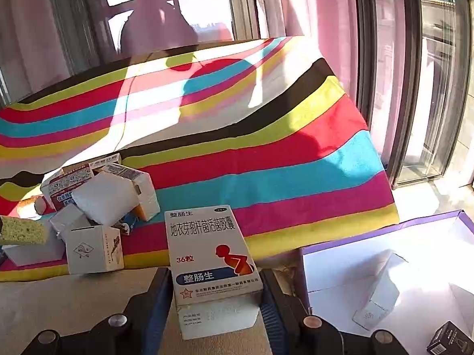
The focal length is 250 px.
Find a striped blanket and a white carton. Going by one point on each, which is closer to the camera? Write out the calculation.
Striped blanket: pixel (252, 126), depth ≈ 39.9 cm
White carton: pixel (216, 279), depth ≈ 10.8 cm
Depths: 10.8 < 39.9
Closer to the camera: white carton
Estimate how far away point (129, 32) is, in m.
0.625
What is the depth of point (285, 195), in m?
0.268
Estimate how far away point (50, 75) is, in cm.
68.8
